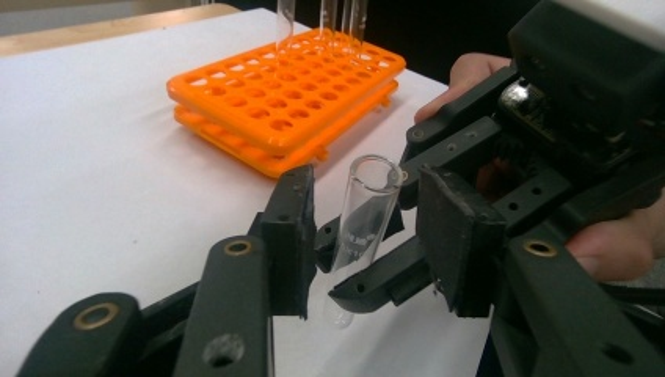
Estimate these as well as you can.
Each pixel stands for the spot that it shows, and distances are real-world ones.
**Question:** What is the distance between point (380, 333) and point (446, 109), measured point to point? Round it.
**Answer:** 5 inches

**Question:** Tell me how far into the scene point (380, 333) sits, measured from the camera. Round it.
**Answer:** 8 inches

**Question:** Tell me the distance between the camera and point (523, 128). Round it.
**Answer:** 5 inches

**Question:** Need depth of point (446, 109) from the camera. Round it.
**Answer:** 6 inches

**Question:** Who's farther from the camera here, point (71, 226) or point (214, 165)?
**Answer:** Point (214, 165)

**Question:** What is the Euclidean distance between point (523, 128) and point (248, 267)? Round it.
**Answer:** 5 inches

